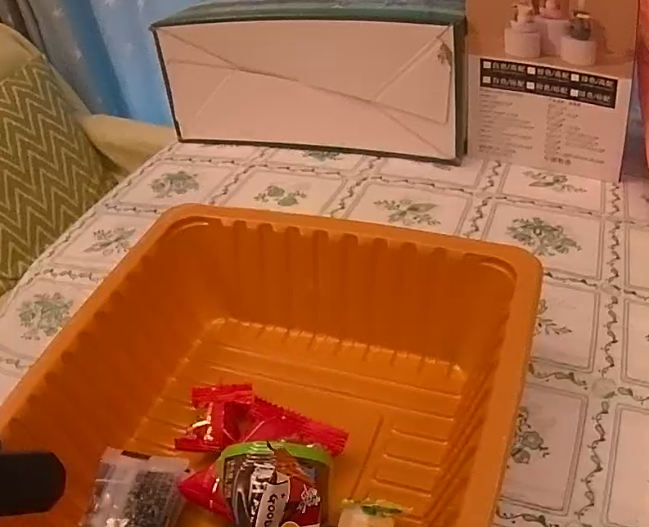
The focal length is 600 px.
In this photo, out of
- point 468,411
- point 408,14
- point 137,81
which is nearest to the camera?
point 468,411

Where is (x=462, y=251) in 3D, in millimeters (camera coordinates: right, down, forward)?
(69, -7, 302)

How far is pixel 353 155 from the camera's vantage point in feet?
1.735

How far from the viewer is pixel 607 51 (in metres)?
0.414

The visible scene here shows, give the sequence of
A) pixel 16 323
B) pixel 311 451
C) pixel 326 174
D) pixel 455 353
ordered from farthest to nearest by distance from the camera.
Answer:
pixel 326 174
pixel 16 323
pixel 455 353
pixel 311 451

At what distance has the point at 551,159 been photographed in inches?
19.06

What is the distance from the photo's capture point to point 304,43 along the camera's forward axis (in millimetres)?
487

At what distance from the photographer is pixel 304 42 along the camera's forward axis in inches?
19.18

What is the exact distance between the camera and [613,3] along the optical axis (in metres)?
0.391

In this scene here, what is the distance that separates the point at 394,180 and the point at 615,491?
302 mm

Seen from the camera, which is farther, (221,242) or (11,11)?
(11,11)

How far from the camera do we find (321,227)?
327mm

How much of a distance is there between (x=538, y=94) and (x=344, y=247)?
246 mm

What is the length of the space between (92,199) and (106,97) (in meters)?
0.308

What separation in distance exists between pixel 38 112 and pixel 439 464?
1.092m

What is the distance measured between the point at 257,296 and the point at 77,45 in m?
1.142

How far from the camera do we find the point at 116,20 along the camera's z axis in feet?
3.795

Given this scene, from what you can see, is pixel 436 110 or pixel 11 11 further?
pixel 11 11

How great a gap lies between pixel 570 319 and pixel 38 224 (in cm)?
99.9

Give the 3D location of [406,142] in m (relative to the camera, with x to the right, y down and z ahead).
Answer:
(0.069, -0.103, 0.507)

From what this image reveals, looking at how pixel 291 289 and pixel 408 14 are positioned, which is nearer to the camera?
pixel 291 289

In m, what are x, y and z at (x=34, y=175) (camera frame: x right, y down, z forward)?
(-0.538, -0.187, 1.065)

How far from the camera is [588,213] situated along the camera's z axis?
0.432 m
